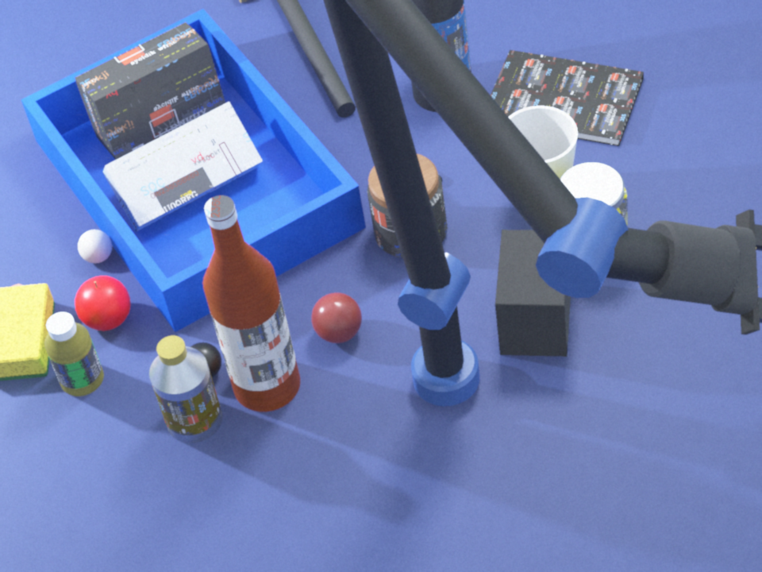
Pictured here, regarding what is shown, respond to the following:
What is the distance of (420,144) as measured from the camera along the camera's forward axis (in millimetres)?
2278

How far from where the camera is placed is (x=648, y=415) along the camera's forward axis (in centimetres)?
199.3

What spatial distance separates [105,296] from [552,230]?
2.503 feet

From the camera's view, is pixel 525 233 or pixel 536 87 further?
pixel 536 87

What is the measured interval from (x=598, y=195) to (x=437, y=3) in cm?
31.1

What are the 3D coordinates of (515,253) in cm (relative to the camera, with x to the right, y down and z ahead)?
(14.7, -3.5, 203.3)

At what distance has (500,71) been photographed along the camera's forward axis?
2325 mm

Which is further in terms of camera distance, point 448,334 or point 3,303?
point 3,303

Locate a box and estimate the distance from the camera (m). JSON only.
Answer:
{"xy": [528, 301], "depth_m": 1.990}

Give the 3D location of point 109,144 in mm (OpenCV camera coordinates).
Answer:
(-335, -175, 2289)

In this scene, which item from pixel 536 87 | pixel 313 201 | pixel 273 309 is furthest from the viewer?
pixel 536 87

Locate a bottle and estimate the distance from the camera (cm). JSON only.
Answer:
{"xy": [248, 315], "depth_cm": 191.9}

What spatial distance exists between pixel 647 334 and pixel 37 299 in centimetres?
69.7

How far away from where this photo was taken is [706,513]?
1.909 metres

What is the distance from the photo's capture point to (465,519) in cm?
193.7

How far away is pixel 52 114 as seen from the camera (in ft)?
7.617

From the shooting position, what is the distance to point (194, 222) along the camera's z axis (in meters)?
2.235

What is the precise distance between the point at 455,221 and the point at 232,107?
0.349 metres

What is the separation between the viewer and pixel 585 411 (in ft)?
6.576
